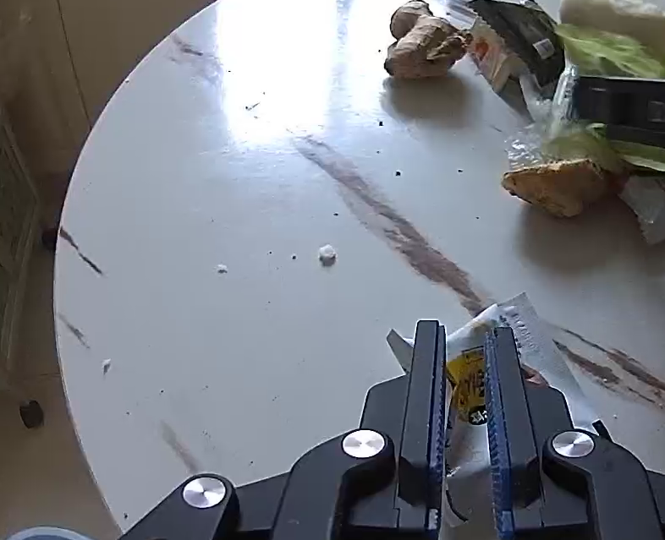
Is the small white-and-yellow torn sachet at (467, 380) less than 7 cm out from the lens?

no

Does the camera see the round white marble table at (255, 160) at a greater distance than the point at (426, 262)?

yes

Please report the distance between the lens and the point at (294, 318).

Roughly 17.5 cm.

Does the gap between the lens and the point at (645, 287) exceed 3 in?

yes

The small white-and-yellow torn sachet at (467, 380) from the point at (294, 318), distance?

Around 6.1 cm, point to point.

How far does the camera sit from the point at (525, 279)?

Estimated at 17.9 cm.

